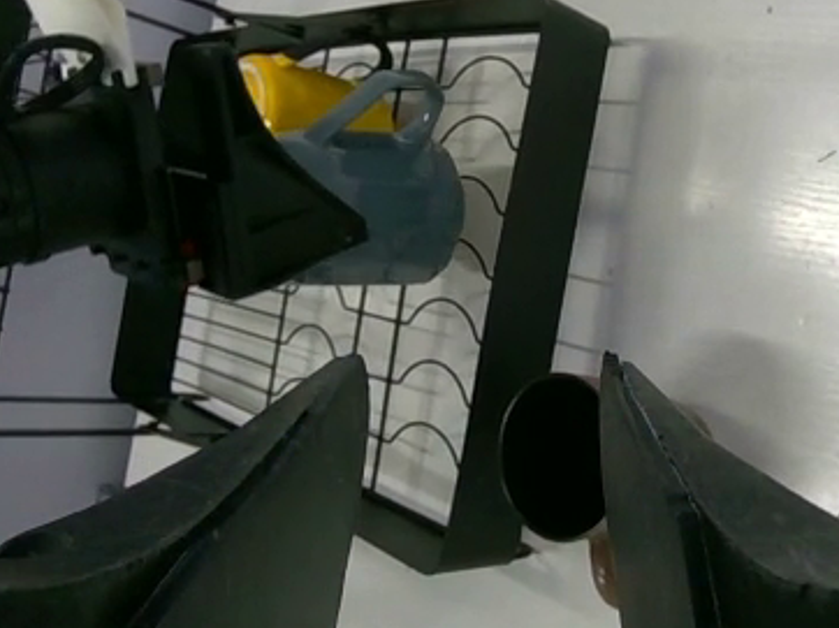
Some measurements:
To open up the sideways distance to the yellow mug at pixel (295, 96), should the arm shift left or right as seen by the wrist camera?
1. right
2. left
1
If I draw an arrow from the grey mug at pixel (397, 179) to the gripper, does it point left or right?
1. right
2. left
1
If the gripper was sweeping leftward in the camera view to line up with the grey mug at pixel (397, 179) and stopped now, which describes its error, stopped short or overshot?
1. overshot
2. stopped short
2
